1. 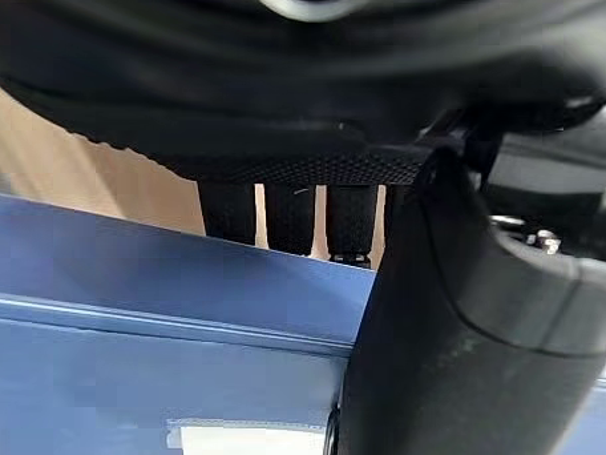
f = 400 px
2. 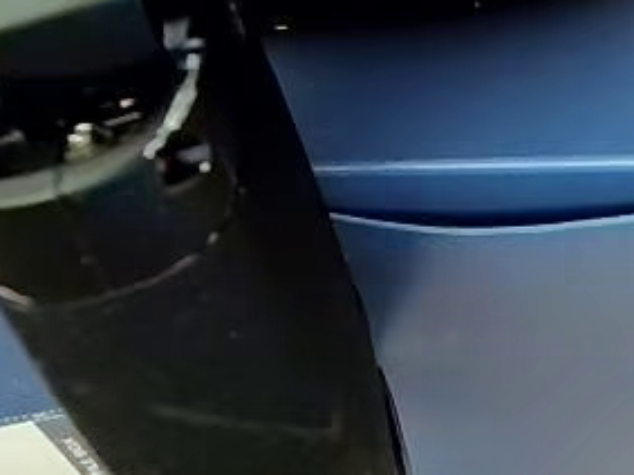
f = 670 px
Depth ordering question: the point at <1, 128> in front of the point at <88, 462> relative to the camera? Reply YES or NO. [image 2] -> YES
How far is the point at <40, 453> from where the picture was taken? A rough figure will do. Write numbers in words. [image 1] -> five inches
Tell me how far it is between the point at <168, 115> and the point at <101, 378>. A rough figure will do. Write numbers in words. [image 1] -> three inches
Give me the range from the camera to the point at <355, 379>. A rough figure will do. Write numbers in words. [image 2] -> three inches
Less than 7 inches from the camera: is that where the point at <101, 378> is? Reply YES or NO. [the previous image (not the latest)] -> YES
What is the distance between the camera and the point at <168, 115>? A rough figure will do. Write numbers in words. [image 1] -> three inches
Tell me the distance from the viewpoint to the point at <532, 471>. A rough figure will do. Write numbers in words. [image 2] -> five inches
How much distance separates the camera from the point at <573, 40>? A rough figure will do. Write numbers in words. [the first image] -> two inches
